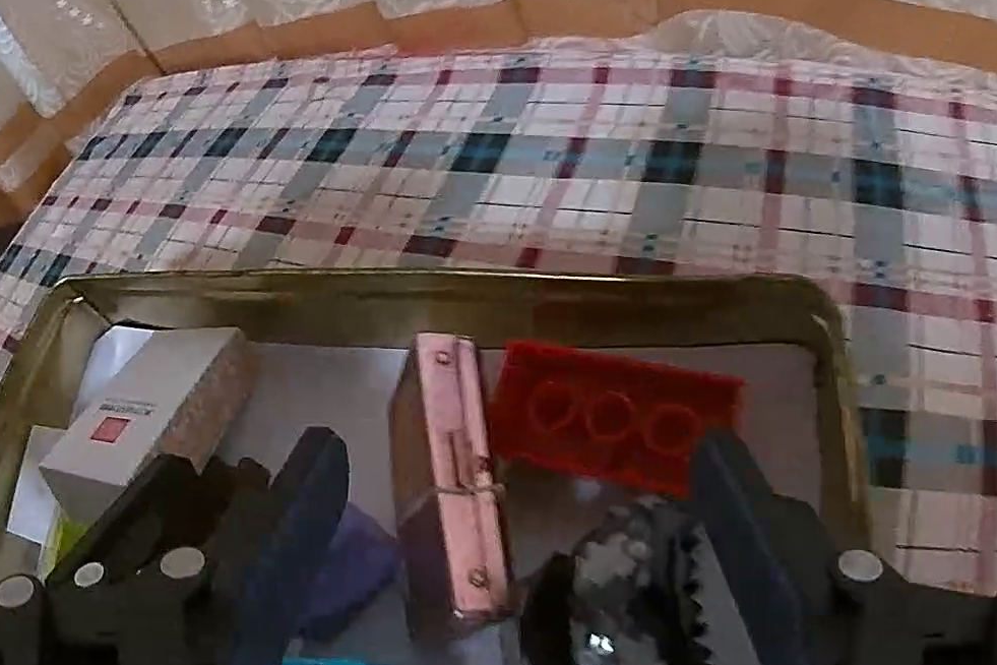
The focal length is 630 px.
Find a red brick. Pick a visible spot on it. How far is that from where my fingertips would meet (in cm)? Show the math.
Where the fingertips would meet: at (523, 447), depth ≈ 12.9 cm
Red brick: at (613, 419), depth ≈ 15.3 cm
Ahead = object depth − fingertip depth = 15.3 − 12.9 = 2.4 cm
Right of the fingertips ≈ 2.3 cm
Down from the fingertips ≈ 0.0 cm
Straight-line distance = √(ahead² + right² + down²) = √(2.4² + 2.3² + 0.0²) = 3.3 cm
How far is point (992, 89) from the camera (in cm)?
22.6
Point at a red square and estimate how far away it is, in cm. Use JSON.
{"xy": [109, 430], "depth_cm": 15.4}
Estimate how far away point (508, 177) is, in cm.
26.0
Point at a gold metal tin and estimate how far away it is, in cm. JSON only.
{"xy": [409, 287], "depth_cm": 17.8}
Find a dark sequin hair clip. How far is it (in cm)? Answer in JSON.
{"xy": [631, 642], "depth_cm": 11.4}
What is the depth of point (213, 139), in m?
0.339
